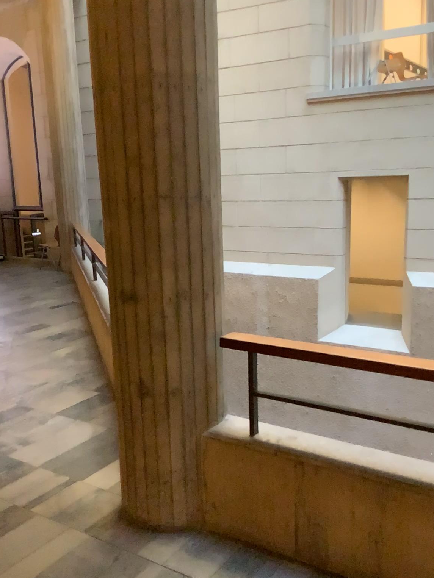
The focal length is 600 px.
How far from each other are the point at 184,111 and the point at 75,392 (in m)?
2.76

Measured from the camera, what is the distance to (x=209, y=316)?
8.82 ft

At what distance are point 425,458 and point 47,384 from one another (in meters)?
3.22

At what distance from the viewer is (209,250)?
104 inches

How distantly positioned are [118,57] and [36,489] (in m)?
2.20

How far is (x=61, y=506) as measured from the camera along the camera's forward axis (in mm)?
3000

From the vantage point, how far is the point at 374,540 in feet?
7.69

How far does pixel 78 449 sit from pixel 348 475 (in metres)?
1.87

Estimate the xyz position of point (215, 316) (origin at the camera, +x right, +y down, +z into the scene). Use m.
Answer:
(-0.01, 0.12, 2.73)

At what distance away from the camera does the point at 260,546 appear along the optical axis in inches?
103

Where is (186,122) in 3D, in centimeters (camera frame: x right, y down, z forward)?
(-12, -67, 245)

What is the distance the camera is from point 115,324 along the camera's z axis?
8.51 feet

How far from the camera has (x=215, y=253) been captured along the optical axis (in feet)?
8.82

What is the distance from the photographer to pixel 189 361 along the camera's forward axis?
2648mm

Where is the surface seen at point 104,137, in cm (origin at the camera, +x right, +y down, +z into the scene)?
(-47, -63, 251)

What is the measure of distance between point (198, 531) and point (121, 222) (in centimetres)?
145

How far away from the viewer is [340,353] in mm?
2366

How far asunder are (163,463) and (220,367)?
1.67 feet
